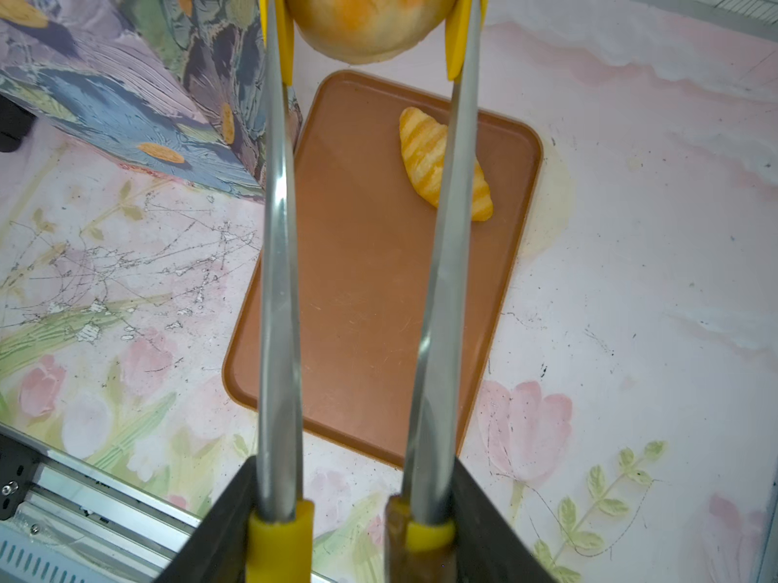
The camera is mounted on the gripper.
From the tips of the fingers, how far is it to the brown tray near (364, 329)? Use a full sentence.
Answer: Distance from the claw tips to the brown tray near (364, 329) is estimated at 10.7 inches.
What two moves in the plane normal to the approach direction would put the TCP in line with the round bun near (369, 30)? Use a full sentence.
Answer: The gripper is lined up with the round bun near (369, 30) once it moves 0.2 inches to the right and 4.2 inches up.
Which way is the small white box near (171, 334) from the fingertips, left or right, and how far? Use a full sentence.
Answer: This image doesn't seem to have a small white box in it.
